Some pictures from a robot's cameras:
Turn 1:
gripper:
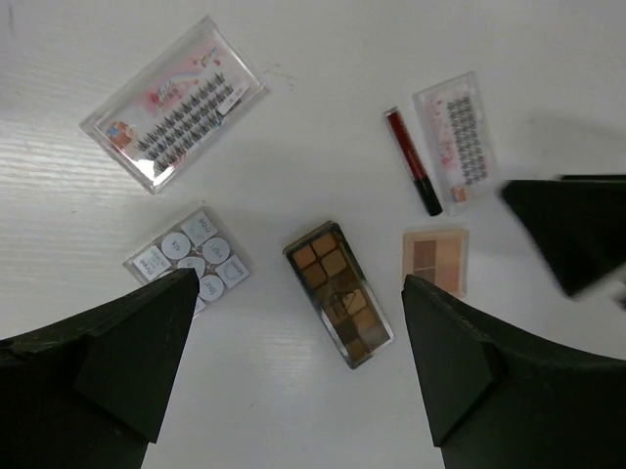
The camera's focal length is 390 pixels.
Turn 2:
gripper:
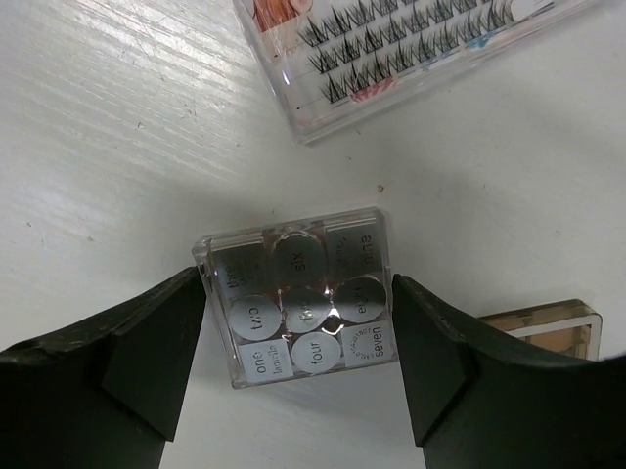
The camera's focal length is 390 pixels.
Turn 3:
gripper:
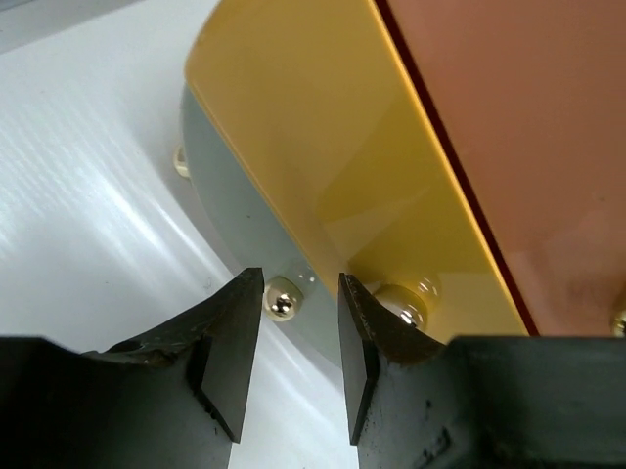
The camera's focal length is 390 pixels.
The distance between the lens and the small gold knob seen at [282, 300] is 19.3 centimetres.
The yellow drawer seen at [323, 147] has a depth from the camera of 11.5 centimetres.
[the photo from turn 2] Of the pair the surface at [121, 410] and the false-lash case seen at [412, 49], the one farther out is the false-lash case seen at [412, 49].
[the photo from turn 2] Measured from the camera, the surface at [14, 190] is 13.6 centimetres away.
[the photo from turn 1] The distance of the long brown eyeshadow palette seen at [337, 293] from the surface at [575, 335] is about 31.9 centimetres.
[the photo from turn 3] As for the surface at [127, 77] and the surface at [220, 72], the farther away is the surface at [127, 77].
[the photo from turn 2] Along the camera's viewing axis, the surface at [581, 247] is 15.7 centimetres out.
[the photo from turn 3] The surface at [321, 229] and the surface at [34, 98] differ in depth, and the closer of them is the surface at [321, 229].
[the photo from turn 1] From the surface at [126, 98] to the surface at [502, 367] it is 28.2 centimetres.
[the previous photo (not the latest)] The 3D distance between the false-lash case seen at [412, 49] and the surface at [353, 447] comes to 17.8 centimetres.
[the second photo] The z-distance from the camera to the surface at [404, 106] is 13.4 centimetres.
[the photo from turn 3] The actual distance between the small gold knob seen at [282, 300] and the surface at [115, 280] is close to 9.2 centimetres.
